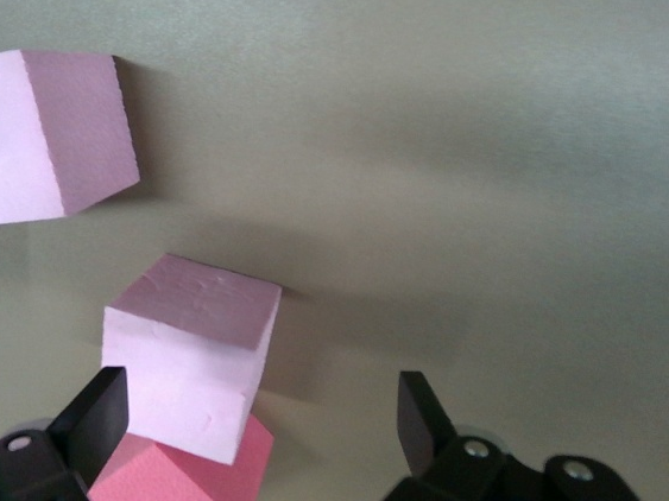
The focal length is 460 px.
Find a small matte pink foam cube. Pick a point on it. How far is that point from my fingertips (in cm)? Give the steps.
Where the fingertips would meet: at (263, 395), depth ≈ 16.4 cm
Small matte pink foam cube: at (20, 133), depth ≈ 16.2 cm
Ahead = object depth - fingertip depth = 16.2 - 16.4 = -0.2 cm
Right of the fingertips ≈ -8.6 cm
Down from the fingertips ≈ -9.3 cm
Total distance = sqrt(ahead^2 + right^2 + down^2) = sqrt((-0.2)^2 + (-8.6)^2 + (-9.3)^2) = 12.7 cm
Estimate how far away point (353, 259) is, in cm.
22.2
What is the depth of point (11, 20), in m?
0.210
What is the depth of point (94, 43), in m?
0.208
